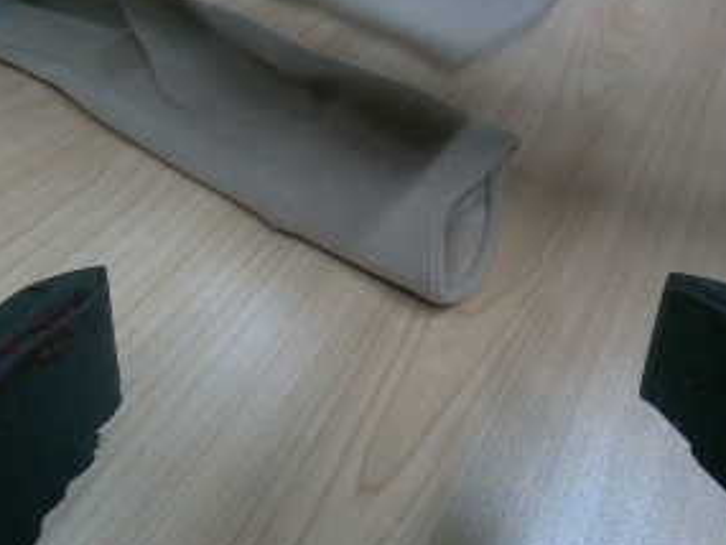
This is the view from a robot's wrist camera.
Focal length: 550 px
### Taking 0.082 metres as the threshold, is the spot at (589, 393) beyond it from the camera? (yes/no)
Yes.

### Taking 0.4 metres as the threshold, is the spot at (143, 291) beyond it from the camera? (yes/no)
No.

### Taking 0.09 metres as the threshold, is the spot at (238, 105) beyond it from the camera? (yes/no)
Yes.

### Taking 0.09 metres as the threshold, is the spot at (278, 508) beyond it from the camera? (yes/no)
Yes.

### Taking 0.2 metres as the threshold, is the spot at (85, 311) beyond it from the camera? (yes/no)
No.

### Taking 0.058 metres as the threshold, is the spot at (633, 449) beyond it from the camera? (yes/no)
Yes.

